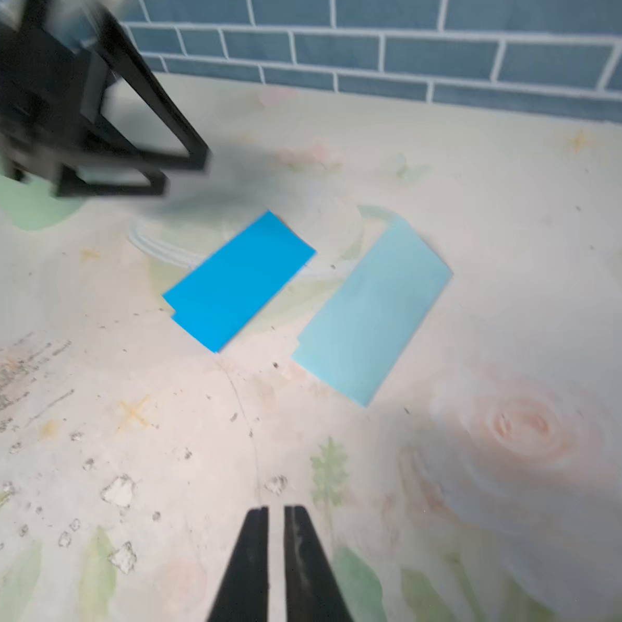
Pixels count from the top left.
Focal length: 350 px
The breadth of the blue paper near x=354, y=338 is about 6 cm.
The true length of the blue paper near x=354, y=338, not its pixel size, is 12 cm.
